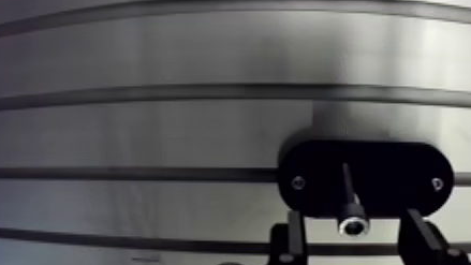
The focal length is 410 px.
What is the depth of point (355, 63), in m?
0.21
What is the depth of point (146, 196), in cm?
25.0
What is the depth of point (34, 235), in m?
0.27
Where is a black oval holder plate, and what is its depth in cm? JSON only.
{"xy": [402, 172], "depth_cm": 22.8}
